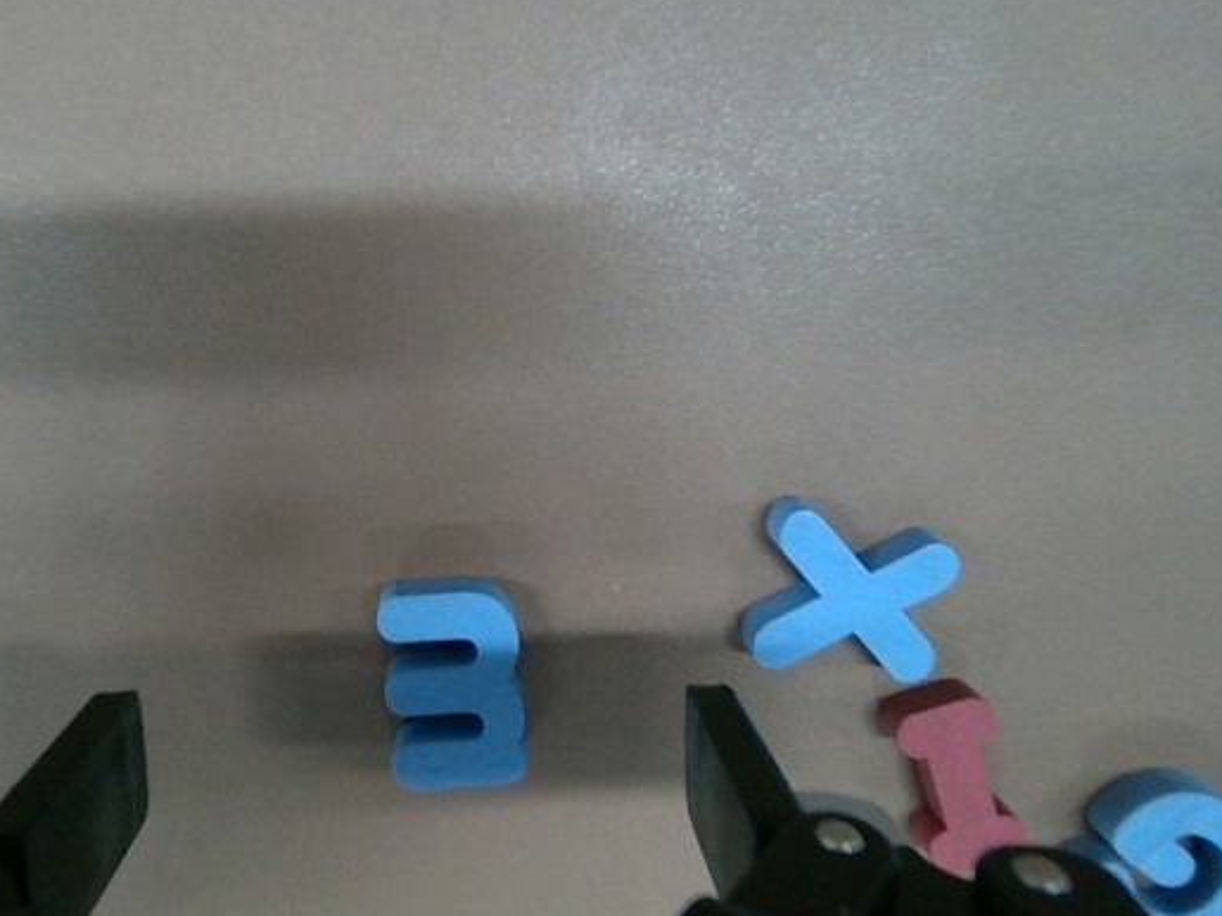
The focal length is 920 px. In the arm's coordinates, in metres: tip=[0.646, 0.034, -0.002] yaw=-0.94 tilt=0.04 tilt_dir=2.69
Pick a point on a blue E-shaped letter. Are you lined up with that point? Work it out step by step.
Blue E-shaped letter: at (454, 682)
Spot straight below the gripper: (416, 703)
Error right in the image ≈ 0.007 m
Error up in the image ≈ 0.006 m
Image right, in the arm's axes = (cos(yaw), sin(yaw)) = (cos(-0.94), sin(-0.94)) = (0.590, -0.808)
Image up, in the arm's axes = (-sin(yaw), cos(yaw)) = (0.808, 0.590)
Move = error right * image right + error up * image up = 0.007 * (0.590, -0.808) + 0.006 * (0.808, 0.590) = (0.009, -0.002) m
Target = tip + move = (0.646, 0.034) + (0.009, -0.002) = (0.655, 0.032) m
Distance to move = sqrt(0.009^2 + (-0.002)^2) = 0.009 m
Lined up (within 0.02 m)? 0.009 < 0.02, so yes
